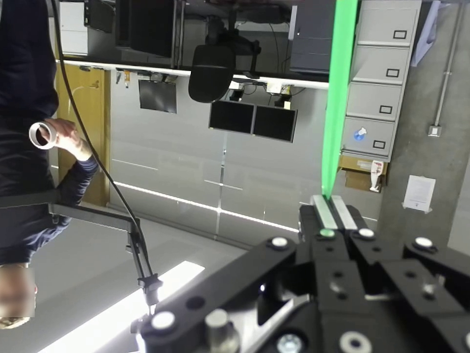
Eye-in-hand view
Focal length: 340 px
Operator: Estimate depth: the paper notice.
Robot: 9.7 ft.
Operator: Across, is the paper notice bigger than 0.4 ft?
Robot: Yes.
